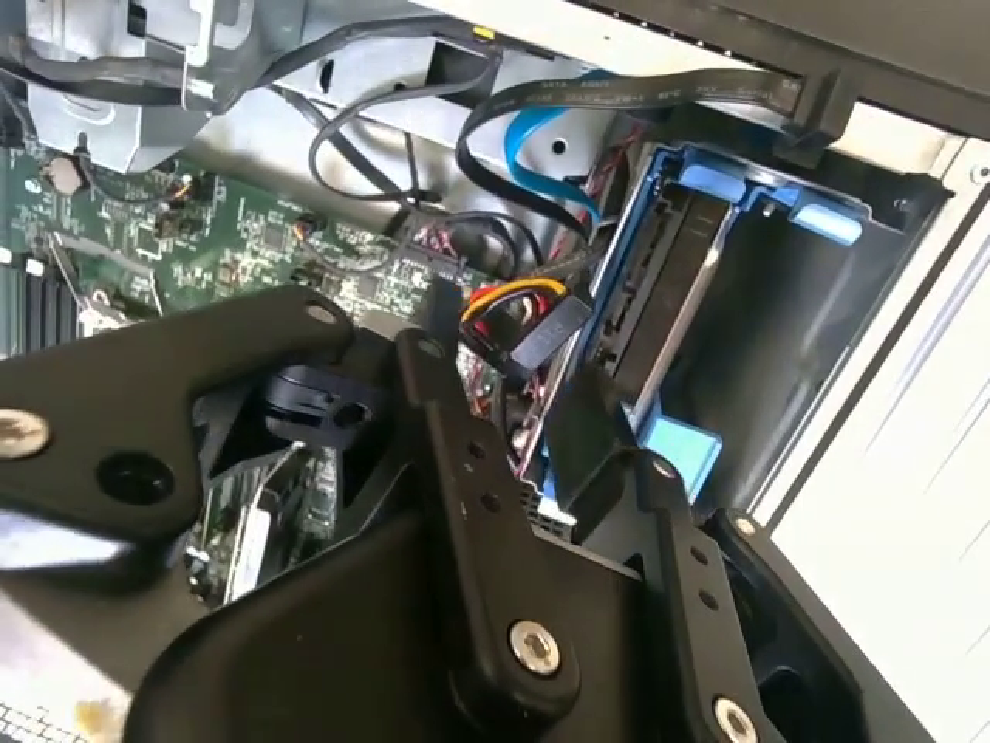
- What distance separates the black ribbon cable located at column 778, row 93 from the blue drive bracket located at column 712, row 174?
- 3.0 centimeters
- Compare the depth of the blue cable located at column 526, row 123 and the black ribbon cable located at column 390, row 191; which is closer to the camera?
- The blue cable is the nearer one.
